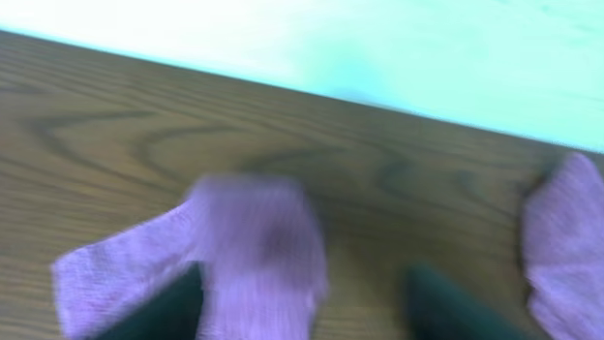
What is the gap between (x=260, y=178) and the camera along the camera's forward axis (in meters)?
0.308

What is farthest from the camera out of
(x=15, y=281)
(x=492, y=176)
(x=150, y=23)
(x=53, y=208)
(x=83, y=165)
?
(x=492, y=176)

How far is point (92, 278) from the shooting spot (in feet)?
0.805

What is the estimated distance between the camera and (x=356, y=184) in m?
0.324

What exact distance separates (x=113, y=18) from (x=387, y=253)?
36.1 cm

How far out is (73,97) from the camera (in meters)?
0.311

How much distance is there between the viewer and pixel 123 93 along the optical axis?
1.060 feet

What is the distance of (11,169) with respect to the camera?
0.889 ft

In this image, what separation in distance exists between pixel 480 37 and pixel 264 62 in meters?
0.220

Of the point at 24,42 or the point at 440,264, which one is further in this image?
the point at 24,42

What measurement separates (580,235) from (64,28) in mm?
565

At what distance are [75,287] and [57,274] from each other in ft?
0.058

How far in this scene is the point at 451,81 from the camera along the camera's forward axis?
351 millimetres

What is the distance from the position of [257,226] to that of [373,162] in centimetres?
14.3

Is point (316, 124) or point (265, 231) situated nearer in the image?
point (265, 231)

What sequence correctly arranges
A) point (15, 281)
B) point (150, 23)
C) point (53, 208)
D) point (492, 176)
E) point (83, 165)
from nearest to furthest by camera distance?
point (15, 281) < point (53, 208) < point (83, 165) < point (150, 23) < point (492, 176)

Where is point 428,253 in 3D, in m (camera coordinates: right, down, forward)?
(0.122, 0.080, 0.303)

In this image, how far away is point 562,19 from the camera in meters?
0.285

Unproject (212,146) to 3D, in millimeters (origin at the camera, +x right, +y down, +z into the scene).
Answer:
(-90, -23, 314)

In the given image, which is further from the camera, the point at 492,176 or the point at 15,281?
the point at 492,176

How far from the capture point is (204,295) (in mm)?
97

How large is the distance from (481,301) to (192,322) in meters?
0.294

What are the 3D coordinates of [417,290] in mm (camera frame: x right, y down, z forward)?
(28, 29, 77)
